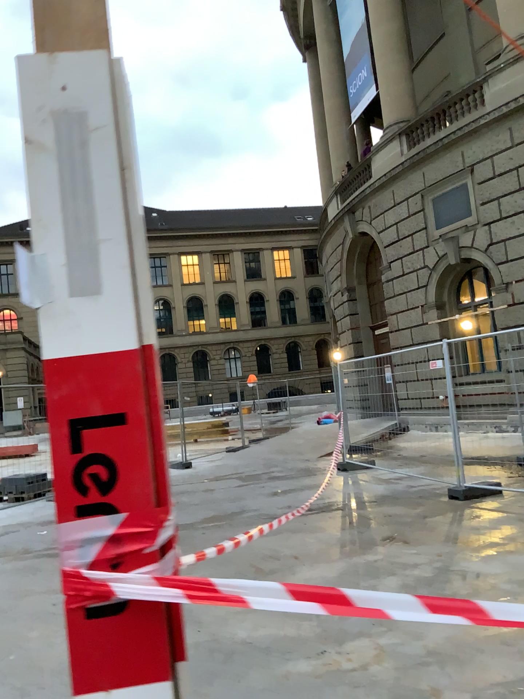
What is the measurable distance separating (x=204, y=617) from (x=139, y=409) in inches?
138

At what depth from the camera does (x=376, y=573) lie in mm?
4473

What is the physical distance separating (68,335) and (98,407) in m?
0.12

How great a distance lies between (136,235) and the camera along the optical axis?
933 millimetres

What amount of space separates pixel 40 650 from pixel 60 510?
10.4 feet

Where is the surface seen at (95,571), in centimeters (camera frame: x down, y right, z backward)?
(35, -25, -88)

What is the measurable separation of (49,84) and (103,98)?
9 centimetres

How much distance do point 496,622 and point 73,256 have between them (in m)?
3.55

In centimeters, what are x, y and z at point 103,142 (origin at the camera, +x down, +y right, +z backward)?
(-32, -25, -93)

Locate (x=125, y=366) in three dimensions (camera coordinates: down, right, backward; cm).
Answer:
(4, -21, -90)

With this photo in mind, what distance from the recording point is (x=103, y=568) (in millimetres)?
881

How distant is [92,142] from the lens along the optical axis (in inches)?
36.4

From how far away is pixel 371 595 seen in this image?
4.05 m

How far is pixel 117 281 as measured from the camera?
35.3 inches

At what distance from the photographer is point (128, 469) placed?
0.88m

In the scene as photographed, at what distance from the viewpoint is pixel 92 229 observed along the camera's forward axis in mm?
887

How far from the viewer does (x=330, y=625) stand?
3.59 meters
